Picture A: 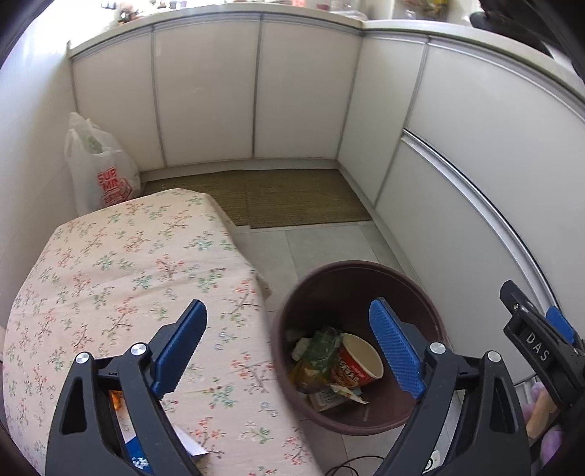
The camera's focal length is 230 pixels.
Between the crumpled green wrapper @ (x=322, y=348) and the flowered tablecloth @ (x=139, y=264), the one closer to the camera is the flowered tablecloth.
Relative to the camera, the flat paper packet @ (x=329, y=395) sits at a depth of 39.8 centimeters.
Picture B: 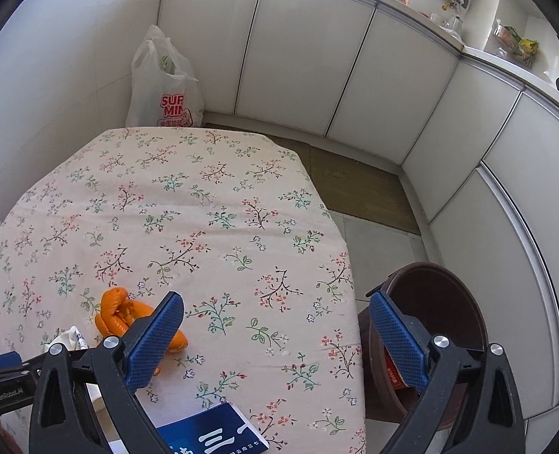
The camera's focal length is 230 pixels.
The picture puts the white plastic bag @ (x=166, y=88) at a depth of 60.5 centimeters.
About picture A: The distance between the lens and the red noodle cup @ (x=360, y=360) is 41.3 centimeters.
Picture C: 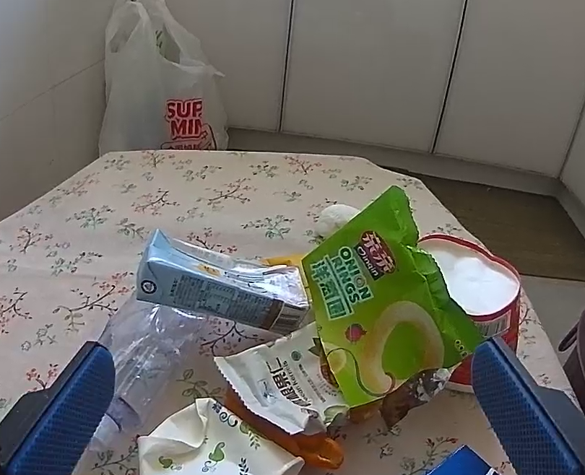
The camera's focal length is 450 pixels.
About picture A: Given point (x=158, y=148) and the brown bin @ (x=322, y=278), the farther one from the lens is point (x=158, y=148).
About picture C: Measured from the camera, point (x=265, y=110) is 108.6 centimeters away.
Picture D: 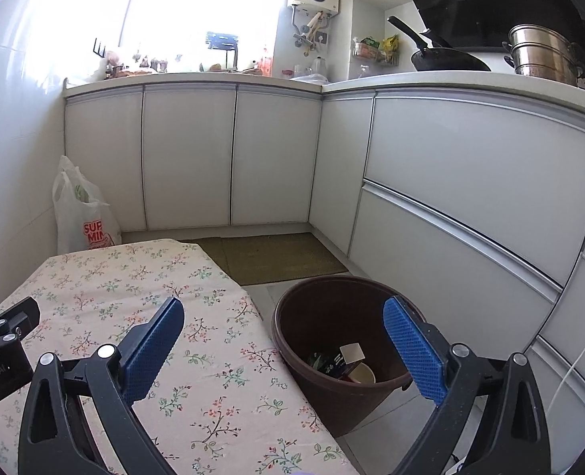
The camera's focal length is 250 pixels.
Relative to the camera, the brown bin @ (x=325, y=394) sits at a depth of 27.8 centimeters.
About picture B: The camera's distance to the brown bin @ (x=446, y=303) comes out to 31.1 centimeters.
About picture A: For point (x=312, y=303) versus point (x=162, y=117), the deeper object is point (x=162, y=117).
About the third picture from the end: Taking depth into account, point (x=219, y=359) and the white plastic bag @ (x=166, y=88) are 79.6 centimeters apart.
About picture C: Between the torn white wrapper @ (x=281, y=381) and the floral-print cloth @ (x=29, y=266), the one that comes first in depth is the torn white wrapper.
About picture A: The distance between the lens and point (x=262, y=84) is 70.5 centimeters.
